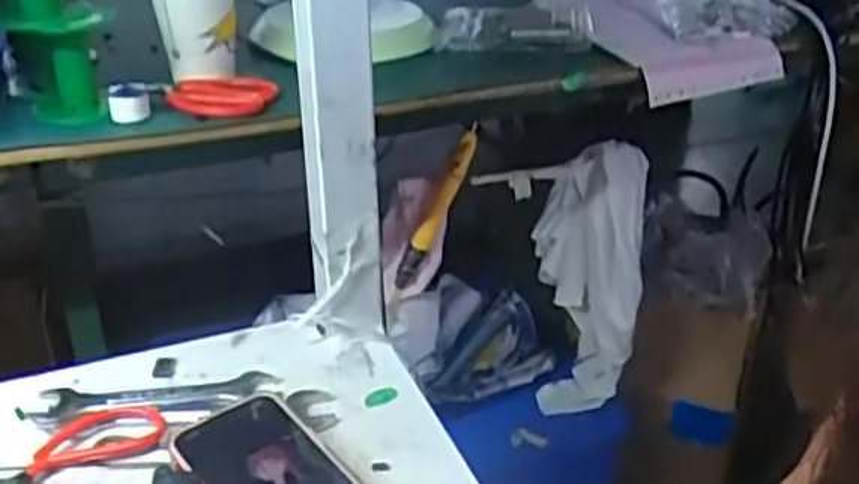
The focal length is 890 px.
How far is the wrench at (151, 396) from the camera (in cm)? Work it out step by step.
Opposite edges: (17, 408), (257, 387)
True span across the view ≈ 16.1 cm
Span in pixels = √((257 - 17)² + (408 - 387)²) = 241 px
Distance = focal length · true span / span in pixels = 890 · 16.1 / 241 = 59.5 cm
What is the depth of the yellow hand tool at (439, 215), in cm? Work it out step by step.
Opposite edges: (477, 121), (399, 291)
True span across the view ≈ 19.6 cm
Span in pixels = √((477 - 399)² + (291 - 121)²) = 187 px
Distance = focal length · true span / span in pixels = 890 · 19.6 / 187 = 93.3 cm
